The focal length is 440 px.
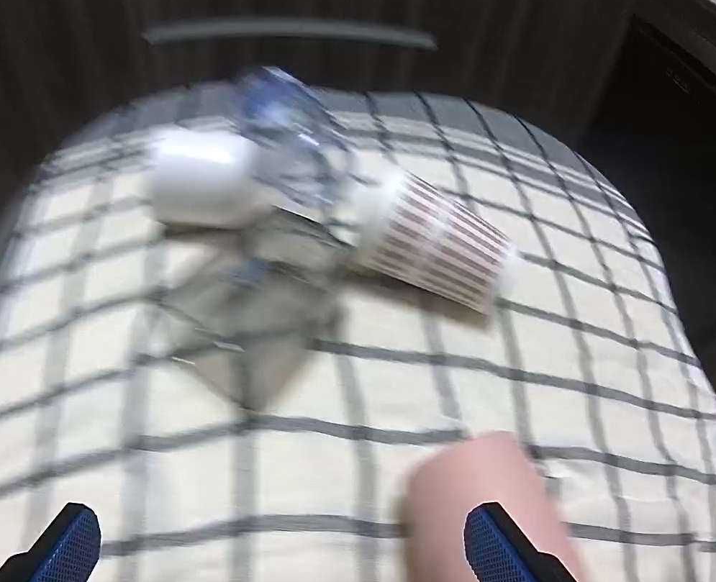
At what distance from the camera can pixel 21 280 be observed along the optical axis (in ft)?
0.837

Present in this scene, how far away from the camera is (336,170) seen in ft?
1.038

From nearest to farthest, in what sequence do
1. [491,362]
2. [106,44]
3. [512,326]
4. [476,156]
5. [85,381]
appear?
[85,381], [491,362], [512,326], [476,156], [106,44]

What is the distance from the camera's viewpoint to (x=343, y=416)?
22.9cm

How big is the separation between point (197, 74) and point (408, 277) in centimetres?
84.4

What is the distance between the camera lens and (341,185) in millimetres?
335

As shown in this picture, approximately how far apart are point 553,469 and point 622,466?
0.060 meters

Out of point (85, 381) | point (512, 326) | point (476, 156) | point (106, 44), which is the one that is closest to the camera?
point (85, 381)

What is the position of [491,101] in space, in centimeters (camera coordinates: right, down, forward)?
(32.6, -45.5, 95.2)

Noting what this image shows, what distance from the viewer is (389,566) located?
7.11 inches

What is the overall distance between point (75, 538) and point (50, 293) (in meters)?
0.239

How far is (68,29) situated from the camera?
2.261 feet

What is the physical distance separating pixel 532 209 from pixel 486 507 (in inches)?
13.00

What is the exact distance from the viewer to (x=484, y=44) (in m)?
0.837

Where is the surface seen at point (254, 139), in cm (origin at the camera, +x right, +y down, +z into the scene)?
(-7.0, -11.3, 30.3)

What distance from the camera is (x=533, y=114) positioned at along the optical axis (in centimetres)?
96.7

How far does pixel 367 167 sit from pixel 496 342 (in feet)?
0.605

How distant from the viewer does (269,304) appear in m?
0.231

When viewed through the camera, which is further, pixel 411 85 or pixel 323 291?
pixel 411 85

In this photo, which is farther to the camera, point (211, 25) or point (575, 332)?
point (211, 25)

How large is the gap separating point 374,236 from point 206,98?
30.4 cm

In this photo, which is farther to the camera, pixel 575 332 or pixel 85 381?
pixel 575 332

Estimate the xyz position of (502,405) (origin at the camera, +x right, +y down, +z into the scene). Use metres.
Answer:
(0.088, 0.064, 0.249)
